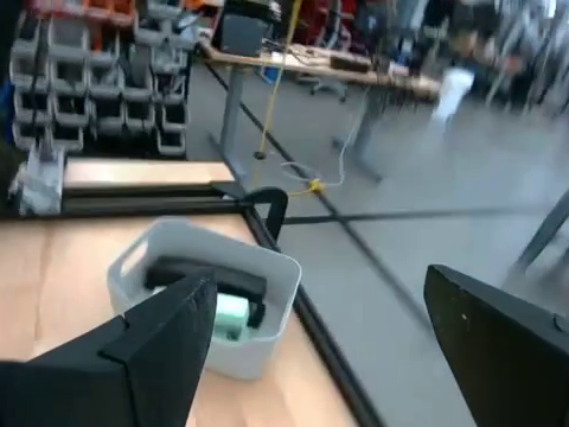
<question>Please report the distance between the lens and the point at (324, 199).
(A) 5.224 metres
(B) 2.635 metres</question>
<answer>B</answer>
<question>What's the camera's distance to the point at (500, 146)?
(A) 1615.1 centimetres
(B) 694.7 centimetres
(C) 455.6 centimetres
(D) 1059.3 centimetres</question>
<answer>C</answer>
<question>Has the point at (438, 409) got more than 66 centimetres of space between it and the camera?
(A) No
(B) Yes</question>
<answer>B</answer>
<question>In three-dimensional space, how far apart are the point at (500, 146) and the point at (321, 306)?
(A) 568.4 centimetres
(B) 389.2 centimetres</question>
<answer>B</answer>
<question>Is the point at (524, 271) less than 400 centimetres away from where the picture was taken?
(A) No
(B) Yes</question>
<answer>B</answer>
